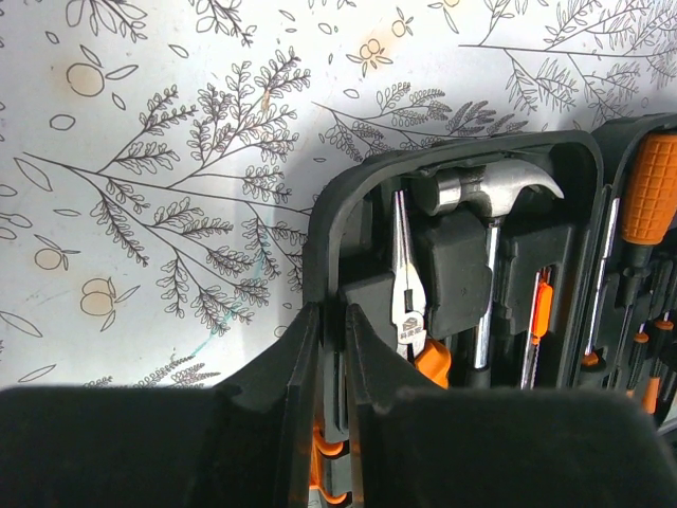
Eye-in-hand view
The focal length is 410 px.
Measuring horizontal pixel position from the image's left edge, is the thicker screwdriver located at (650, 201) farther from that edge than the hammer located at (490, 187)? Return JSON. -> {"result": "yes"}
Does a leftward nudge carry the hammer located at (490, 187) toward the centre or away from the centre of the image? Return JSON. -> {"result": "toward the centre"}
Should the camera pan right to bring the thicker screwdriver located at (650, 201) to the centre of the shot? Return JSON. -> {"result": "yes"}
